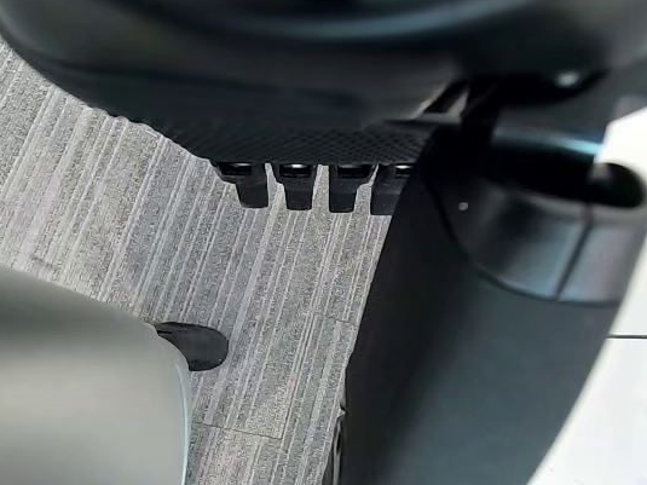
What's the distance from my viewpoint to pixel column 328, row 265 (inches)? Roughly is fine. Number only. 25
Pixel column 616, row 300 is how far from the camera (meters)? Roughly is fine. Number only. 0.04
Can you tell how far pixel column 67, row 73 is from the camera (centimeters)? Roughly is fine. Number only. 5
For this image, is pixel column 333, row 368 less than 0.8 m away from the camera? yep
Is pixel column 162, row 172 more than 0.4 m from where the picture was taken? yep
